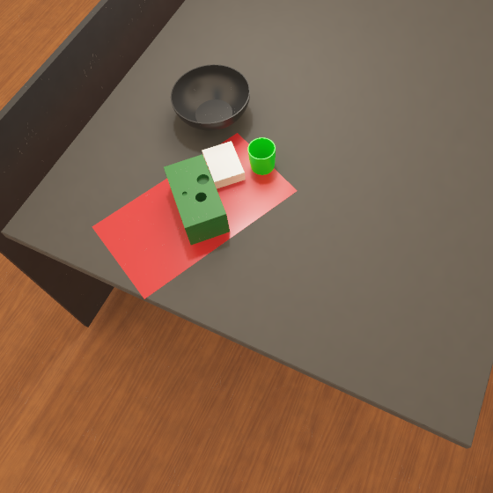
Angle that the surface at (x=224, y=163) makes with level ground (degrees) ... 0
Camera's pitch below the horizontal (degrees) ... 62
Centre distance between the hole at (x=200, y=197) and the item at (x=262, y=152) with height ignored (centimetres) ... 19
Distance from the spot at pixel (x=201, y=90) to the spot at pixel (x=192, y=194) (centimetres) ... 37
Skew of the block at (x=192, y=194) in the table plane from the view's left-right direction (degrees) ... 70
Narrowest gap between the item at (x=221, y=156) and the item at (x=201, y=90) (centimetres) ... 4
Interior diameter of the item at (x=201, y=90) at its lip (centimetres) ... 19
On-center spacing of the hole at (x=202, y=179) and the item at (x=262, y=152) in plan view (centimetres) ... 16
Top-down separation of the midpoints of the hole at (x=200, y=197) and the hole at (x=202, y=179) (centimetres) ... 5
